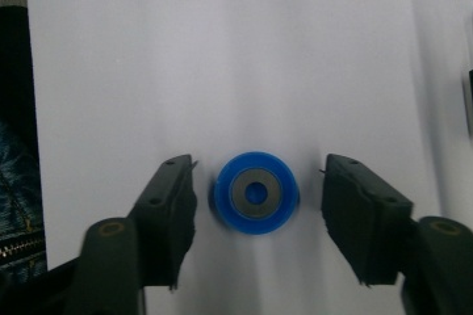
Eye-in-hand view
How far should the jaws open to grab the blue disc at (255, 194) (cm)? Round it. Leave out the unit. 3
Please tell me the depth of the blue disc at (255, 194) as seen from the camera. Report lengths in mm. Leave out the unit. 102
